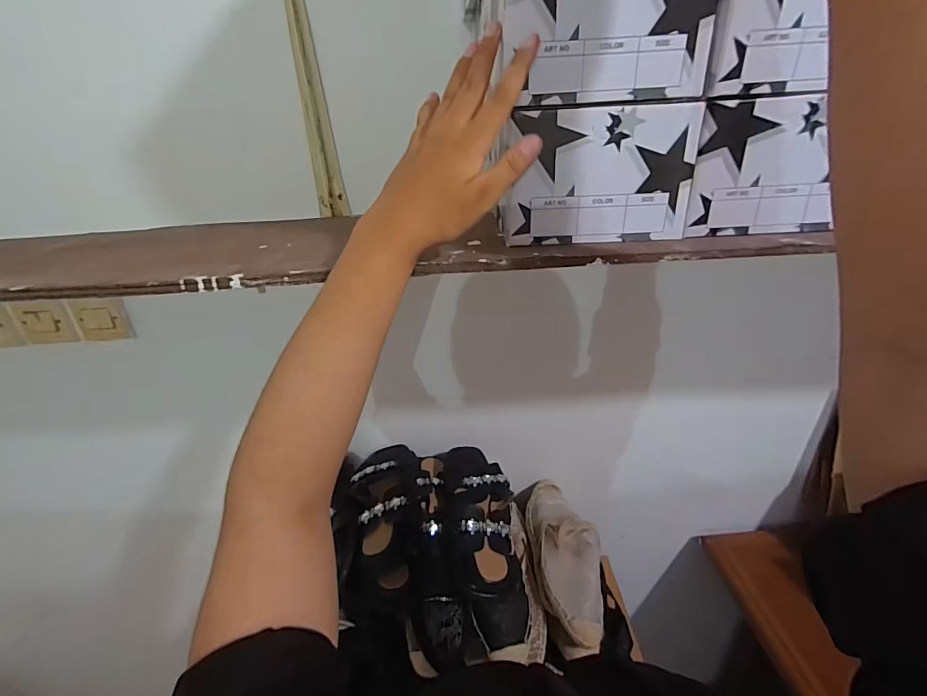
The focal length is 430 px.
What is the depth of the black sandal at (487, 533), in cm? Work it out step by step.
Edge pixels: (467, 447), (498, 651)
Actual span parallel to the image plane: about 32.4 cm
Span in the image = sqrt((498 - 467)^2 + (651 - 447)^2) = 206 px
Distance = focal length * actual span / span in the image = 430 * 32.4 / 206 = 67.6 cm
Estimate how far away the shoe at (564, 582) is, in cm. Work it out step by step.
Edge pixels: (548, 480), (584, 657)
Actual span parallel to the image plane: about 30.4 cm
Span in the image = sqrt((584 - 548)^2 + (657 - 480)^2) = 181 px
Distance = focal length * actual span / span in the image = 430 * 30.4 / 181 = 72.2 cm
